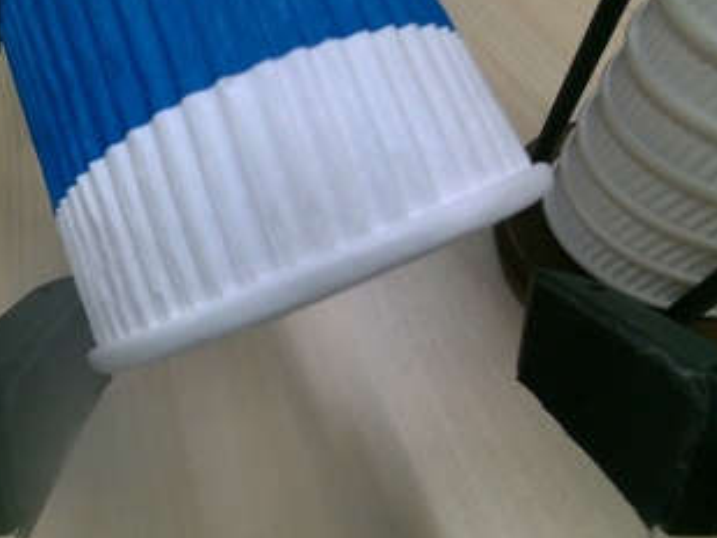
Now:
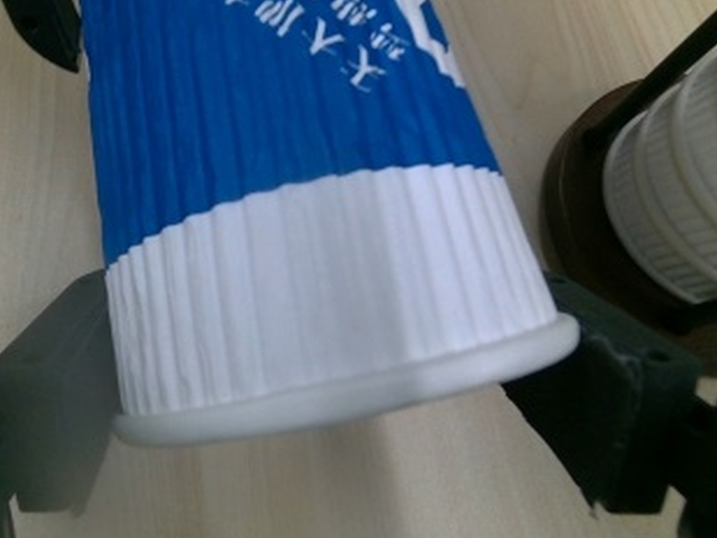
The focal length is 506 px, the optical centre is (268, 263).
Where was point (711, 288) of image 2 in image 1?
[677, 289]
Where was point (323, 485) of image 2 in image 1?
out of view
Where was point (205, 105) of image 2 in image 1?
moved
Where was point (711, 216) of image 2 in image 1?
[644, 219]
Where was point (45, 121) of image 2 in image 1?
[21, 271]
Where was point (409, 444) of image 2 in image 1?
[433, 519]
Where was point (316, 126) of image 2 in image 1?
moved
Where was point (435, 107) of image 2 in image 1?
moved
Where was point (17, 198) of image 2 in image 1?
out of view
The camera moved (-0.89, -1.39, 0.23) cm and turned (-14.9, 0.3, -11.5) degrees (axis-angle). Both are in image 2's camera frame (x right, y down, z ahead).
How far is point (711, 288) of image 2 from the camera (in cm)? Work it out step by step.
Match in image 1: (677, 289)
Lens distortion: small
Without the rotation = (677, 289) rotated by (14.9, -0.3, 11.5) degrees = (672, 239)
Shift in y = 239 - 288 = -49 px
Pixels from centre = 239 - 263 = -24 px
Depth = (focal length × move down - pixels from centre × move ahead) / shift = (506 × (-1.39) - (-24) × 0.23) / (-49) = (-703.34 - (-5.52)) / (-49) = -697.82 / (-49) = 14.2 cm
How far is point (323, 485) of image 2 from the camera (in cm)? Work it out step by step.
Match in image 1: out of view, so can't triangulate
Depth ≈ 15.1 cm
